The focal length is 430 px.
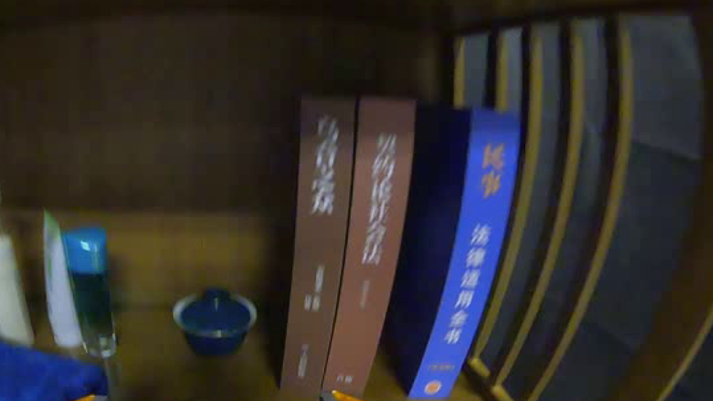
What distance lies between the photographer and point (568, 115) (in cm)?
28.2

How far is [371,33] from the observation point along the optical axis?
42.7 centimetres

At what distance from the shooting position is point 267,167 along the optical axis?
43.2cm

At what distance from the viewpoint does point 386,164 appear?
291mm

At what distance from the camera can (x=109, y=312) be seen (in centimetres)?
32.9

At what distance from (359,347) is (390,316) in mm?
94

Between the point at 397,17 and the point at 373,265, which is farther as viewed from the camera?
the point at 397,17

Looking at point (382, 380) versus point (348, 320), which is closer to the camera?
point (348, 320)

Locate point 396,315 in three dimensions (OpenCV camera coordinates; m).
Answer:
(0.043, 0.123, 0.404)

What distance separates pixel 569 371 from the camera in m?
0.755

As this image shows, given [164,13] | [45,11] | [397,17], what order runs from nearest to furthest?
1. [45,11]
2. [164,13]
3. [397,17]

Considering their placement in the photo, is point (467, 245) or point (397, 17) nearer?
point (467, 245)

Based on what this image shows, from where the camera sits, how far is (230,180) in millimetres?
425

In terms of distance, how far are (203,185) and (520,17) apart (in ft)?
1.173

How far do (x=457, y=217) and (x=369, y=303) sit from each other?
0.097 metres

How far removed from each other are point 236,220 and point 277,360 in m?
0.170

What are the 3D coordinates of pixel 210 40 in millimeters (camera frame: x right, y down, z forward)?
(-131, -184, 384)

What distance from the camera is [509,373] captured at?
0.337 meters

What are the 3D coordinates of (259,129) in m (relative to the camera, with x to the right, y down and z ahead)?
(-0.093, -0.082, 0.420)

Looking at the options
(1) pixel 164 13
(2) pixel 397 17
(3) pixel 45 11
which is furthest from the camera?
(2) pixel 397 17

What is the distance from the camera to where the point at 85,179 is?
1.251 ft

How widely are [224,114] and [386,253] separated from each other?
22.7 cm

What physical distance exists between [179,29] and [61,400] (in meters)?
0.387
